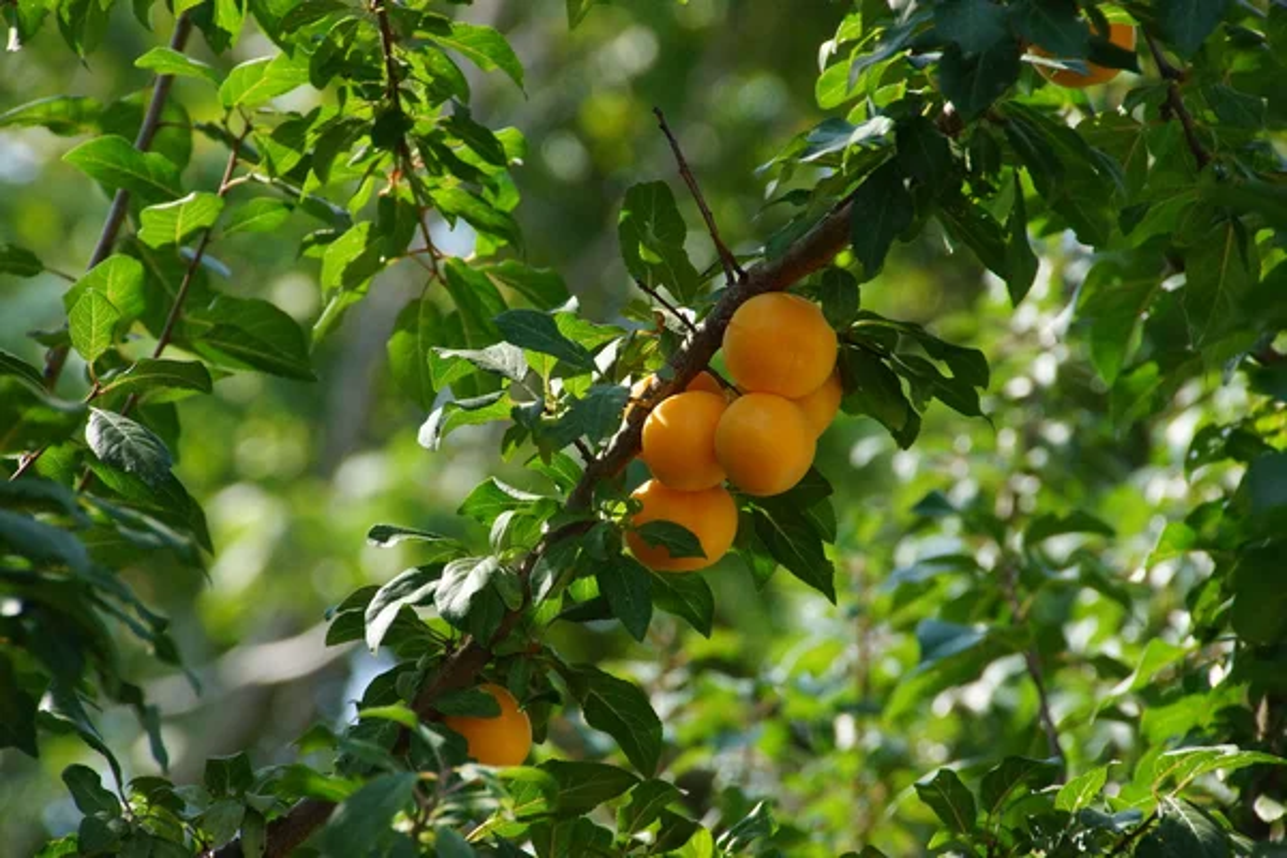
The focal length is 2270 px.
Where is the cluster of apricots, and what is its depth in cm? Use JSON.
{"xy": [738, 427], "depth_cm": 59.6}
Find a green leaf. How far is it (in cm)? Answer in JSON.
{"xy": [249, 337], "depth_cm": 74.4}
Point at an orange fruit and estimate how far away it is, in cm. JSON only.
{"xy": [687, 515], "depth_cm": 61.9}
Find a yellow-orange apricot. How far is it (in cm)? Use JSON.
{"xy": [779, 346], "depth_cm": 60.5}
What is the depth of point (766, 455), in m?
0.595
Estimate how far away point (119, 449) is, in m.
0.623
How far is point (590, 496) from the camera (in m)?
0.621
